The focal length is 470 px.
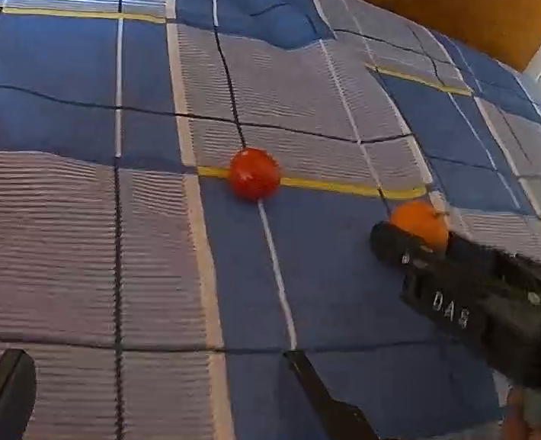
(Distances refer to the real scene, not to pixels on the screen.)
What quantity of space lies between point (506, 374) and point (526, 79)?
629mm

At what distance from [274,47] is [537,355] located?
311 mm

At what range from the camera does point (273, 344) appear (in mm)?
209

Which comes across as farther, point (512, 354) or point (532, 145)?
point (532, 145)

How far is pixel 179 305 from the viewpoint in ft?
0.66

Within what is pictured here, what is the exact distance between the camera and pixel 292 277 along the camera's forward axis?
0.24m

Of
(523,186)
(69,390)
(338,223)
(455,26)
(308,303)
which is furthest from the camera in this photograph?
(455,26)

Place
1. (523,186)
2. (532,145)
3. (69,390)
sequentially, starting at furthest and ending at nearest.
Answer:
1. (532,145)
2. (523,186)
3. (69,390)

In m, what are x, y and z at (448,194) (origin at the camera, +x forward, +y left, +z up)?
(0.347, -0.140, 0.020)

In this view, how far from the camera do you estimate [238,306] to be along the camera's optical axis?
214mm

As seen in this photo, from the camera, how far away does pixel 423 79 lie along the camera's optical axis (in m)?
0.45

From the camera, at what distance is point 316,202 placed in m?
0.28

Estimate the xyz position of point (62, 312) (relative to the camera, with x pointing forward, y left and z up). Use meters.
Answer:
(0.177, 0.085, -0.039)

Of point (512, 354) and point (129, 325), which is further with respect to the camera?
point (129, 325)

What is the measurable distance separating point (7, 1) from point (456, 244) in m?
0.37

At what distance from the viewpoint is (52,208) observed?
0.21m

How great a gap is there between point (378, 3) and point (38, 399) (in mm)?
588

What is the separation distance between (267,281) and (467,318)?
0.10 m

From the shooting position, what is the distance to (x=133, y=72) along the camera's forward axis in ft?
0.97

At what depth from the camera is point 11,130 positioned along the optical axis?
0.23m

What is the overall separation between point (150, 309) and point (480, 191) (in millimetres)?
299

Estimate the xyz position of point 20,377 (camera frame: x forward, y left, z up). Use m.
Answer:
(0.093, 0.056, -0.037)

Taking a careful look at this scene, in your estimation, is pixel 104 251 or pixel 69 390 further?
pixel 104 251
